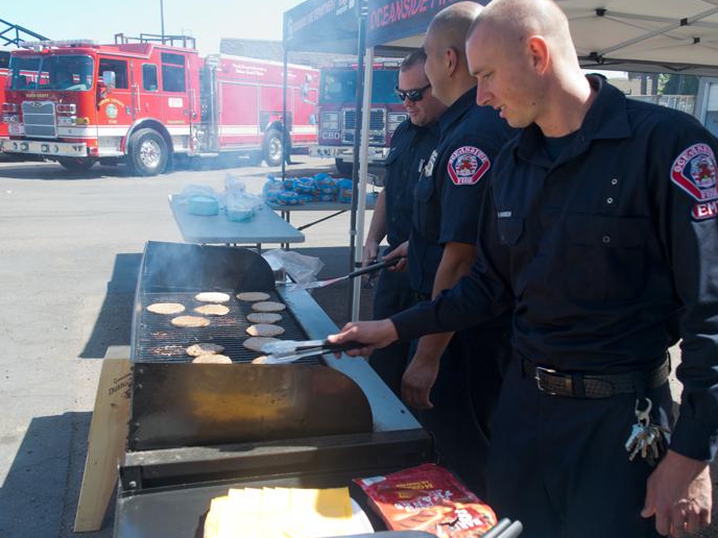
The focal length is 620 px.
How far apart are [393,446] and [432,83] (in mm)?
1430

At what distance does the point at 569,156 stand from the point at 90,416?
10.9 ft

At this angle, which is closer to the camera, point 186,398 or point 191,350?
point 186,398

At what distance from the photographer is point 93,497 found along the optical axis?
2.75 metres

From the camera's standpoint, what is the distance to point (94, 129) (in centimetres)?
1358

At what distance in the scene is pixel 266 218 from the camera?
523 centimetres

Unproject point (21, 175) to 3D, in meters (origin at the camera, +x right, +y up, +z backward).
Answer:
(-8.00, 2.21, -14.79)

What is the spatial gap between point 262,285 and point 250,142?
1570 centimetres

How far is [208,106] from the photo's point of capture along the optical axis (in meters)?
16.6

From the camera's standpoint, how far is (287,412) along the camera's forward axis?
1699 mm

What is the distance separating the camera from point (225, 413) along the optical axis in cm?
166

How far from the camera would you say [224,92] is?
16725mm

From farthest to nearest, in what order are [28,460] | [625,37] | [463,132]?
[625,37]
[28,460]
[463,132]

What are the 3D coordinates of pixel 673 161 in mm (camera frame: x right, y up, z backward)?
(689, 236, -1344)

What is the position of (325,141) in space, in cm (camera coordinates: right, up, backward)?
(-83, 312, -1513)

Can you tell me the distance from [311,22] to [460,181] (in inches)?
180

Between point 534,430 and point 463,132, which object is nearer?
point 534,430

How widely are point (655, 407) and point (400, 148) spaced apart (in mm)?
2006

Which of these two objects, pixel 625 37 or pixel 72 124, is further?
pixel 72 124

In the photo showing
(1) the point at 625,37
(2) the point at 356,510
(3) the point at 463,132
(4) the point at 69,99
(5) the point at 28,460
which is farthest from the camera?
(4) the point at 69,99

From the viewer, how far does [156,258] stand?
10.4 feet

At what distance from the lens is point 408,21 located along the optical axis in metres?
3.90

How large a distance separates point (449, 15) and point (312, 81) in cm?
1931
